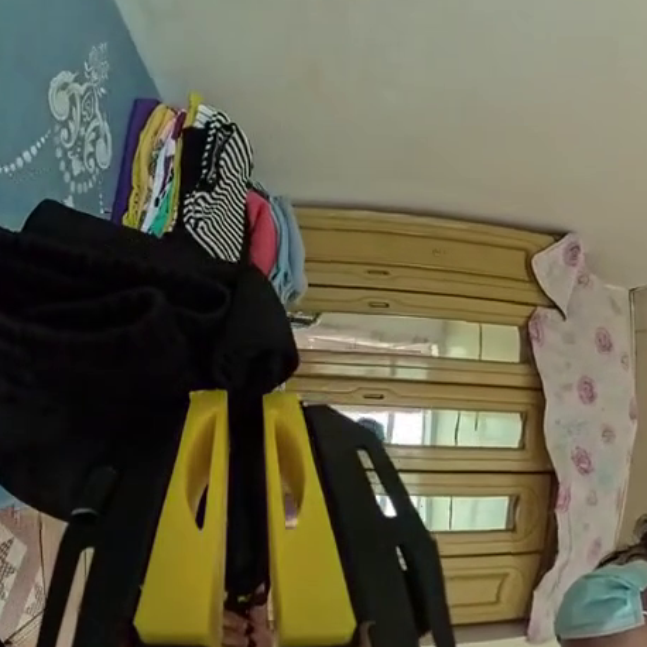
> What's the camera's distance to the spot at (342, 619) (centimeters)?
~5.6 centimeters.
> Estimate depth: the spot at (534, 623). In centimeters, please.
~153.6 centimeters.
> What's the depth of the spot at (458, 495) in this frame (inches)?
~65.7 inches.
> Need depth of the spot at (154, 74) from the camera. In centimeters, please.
~90.9 centimeters.
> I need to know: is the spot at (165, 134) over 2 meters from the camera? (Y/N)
N.
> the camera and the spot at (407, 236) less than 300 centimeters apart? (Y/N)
Y.
